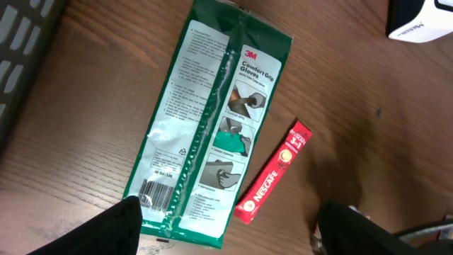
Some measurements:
### At what distance from the camera does the green packet at (231, 52) appear? (Unit: cm)
about 28.2 centimeters

### At what distance from the camera does the barcode at (154, 193) appear? (Unit: cm)
about 26.8 centimeters

### With the gripper opened to 4.5 centimeters, will the barcode at (154, 193) fit between the fingers?
yes

